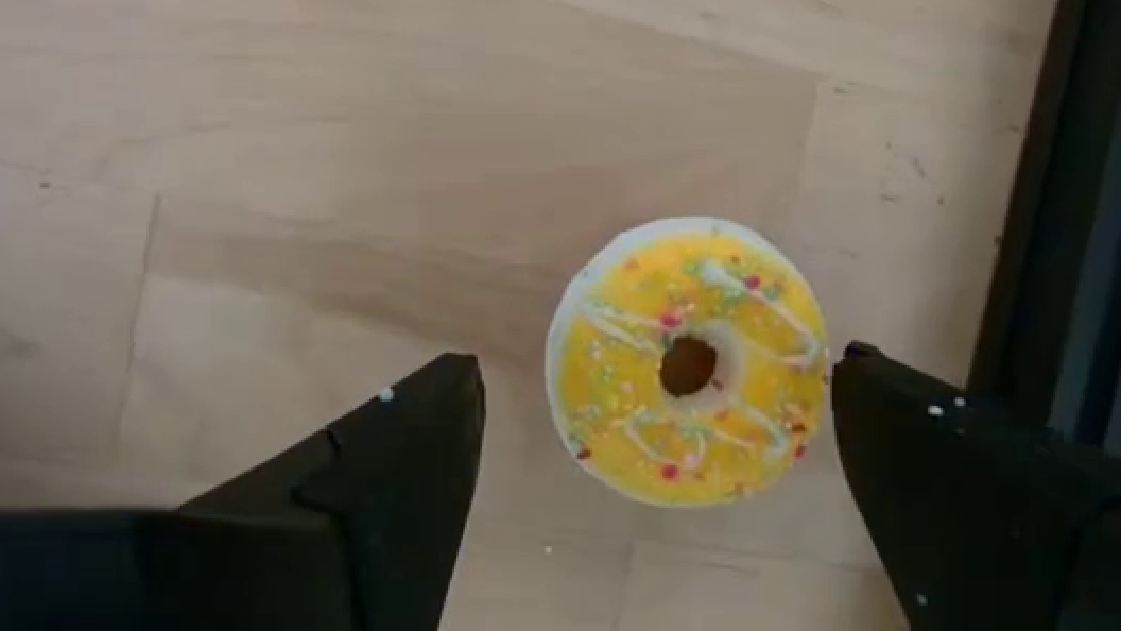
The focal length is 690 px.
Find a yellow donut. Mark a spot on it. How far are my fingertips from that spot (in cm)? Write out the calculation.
Where the fingertips would meet: pixel (658, 370), depth ~ 10.9 cm
Yellow donut: pixel (684, 343), depth ~ 11.7 cm
Forward = object depth - fingertip depth = 11.7 - 10.9 = 0.8 cm
Right of the fingertips ~ 0.5 cm
Down from the fingertips ~ -0.3 cm
Distance = sqrt(forward**2 + right**2 + down**2) = sqrt(0.8**2 + 0.5**2 + (-0.3)**2) = 1.0 cm
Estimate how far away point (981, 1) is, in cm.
13.3
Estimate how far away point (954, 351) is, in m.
0.14
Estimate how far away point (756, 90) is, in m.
0.13
